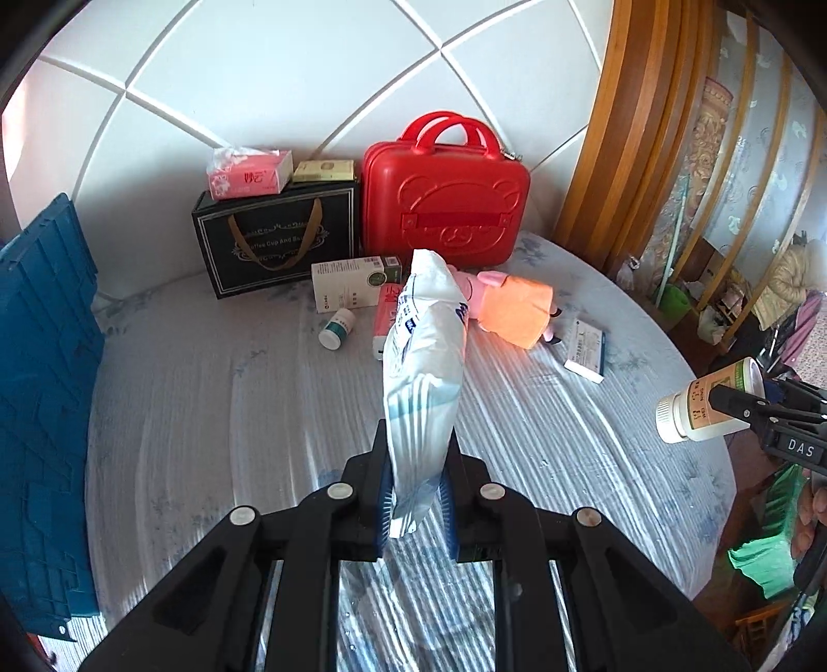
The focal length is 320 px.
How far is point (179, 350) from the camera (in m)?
0.42
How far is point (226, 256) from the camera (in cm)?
45.4
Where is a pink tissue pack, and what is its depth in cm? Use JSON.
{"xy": [239, 171], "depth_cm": 35.9}
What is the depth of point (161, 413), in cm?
34.3
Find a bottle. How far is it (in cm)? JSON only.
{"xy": [331, 337], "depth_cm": 43.8}
